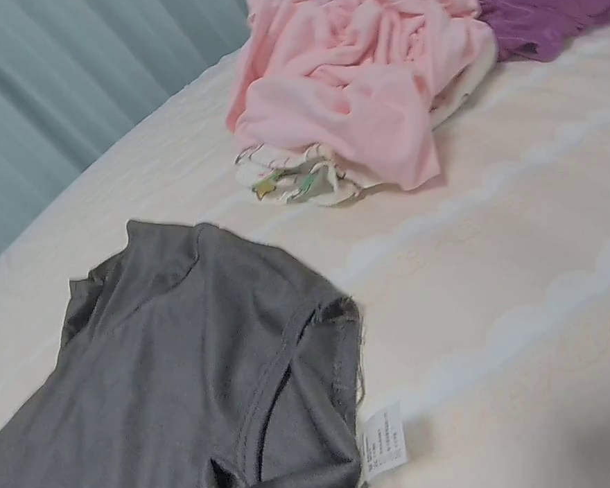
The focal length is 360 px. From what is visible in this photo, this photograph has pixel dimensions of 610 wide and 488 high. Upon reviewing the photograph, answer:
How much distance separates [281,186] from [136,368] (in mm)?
160

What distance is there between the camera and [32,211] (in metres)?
1.399

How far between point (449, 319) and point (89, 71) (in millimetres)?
1556

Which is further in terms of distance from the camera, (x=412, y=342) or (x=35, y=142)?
(x=35, y=142)

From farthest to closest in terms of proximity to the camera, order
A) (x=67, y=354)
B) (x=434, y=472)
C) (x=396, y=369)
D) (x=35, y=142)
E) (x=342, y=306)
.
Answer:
(x=35, y=142) → (x=67, y=354) → (x=342, y=306) → (x=396, y=369) → (x=434, y=472)

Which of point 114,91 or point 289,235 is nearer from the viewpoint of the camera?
point 289,235

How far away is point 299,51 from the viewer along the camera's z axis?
27.0 centimetres

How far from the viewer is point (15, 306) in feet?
1.654

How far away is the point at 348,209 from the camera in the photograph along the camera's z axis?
0.743ft

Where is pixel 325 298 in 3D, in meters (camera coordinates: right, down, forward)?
(0.010, 0.025, 0.167)

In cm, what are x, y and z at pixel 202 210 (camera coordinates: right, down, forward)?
(-9.4, -3.3, 33.0)

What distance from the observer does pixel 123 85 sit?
50.93 inches

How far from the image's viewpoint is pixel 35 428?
0.206 m

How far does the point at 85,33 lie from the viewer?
1.152m

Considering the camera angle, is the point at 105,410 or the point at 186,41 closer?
the point at 105,410

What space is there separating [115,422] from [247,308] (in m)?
0.106

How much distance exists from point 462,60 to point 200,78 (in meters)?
0.956

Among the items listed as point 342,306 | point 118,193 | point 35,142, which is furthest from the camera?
point 35,142

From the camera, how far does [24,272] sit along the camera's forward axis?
2.090ft

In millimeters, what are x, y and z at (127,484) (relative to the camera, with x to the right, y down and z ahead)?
(-87, 118, 138)

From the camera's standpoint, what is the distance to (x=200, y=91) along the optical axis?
843 millimetres

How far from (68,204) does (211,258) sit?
34.11 inches

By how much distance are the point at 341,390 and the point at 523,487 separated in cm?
7.5
